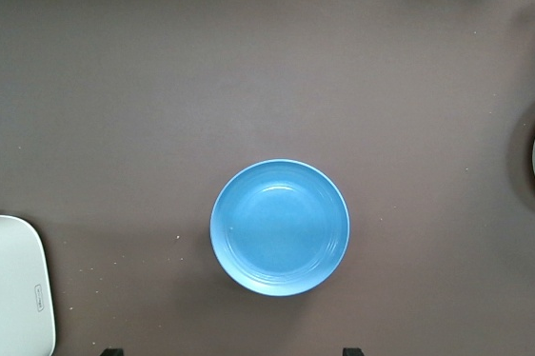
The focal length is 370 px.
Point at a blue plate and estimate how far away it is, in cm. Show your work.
Position in the image: (279, 217)
Endpoints: (210, 227), (348, 227)
Size in pixels = 348 - 210 = 138 px
Actual size ≈ 19.7 cm
Distance from the camera = focal length × actual size / size in pixels = 370 × 19.7 / 138 = 52.8 cm
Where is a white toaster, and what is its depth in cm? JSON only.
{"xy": [2, 316], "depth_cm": 43.6}
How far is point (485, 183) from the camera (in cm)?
55.1
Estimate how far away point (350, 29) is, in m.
0.516
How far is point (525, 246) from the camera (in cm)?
56.6
